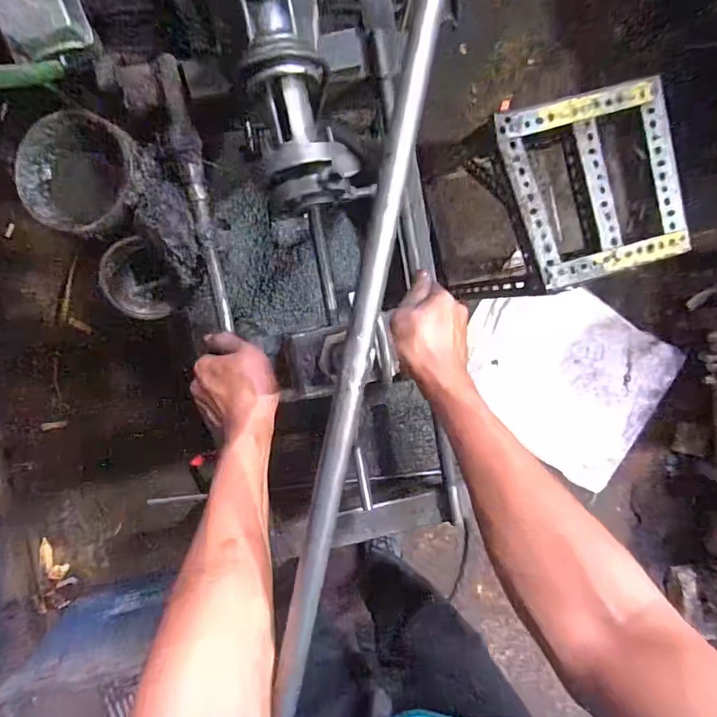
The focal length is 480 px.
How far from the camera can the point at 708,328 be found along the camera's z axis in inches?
47.82

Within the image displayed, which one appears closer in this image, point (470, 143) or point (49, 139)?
point (49, 139)

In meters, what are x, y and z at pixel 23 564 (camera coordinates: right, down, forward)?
(-0.807, 0.497, 1.148)

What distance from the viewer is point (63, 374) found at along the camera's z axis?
3.869 feet

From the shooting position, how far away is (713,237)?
3.776ft

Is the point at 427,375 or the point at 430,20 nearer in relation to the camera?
the point at 430,20

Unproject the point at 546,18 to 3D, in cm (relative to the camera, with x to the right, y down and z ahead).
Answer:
(42.8, -77.3, 111.9)

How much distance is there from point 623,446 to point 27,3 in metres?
1.50

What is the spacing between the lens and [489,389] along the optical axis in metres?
1.27

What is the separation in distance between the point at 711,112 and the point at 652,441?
2.698ft

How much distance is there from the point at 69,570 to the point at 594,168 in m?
1.44

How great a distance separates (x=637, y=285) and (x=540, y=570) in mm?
1248

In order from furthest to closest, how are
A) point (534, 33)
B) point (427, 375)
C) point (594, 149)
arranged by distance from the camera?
1. point (534, 33)
2. point (594, 149)
3. point (427, 375)

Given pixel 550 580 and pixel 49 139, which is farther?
pixel 49 139

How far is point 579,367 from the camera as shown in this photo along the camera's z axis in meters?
1.29

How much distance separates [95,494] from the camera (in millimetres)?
1243

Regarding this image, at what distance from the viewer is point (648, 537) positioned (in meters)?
1.39

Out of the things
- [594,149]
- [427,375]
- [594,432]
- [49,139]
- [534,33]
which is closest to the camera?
[427,375]

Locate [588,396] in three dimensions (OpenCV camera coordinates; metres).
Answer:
(0.621, 0.104, 1.304)

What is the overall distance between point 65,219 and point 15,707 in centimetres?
88.1

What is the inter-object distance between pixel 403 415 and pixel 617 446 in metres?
1.04

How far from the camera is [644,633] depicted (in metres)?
0.27

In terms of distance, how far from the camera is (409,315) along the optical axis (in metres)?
0.47
